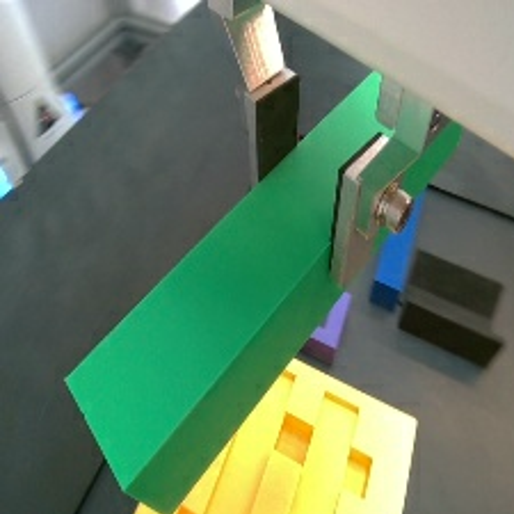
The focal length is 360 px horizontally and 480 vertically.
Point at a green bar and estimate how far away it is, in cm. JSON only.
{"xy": [186, 368], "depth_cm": 12.0}
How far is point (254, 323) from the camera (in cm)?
12.7
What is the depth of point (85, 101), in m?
0.814
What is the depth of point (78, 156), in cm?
40.6
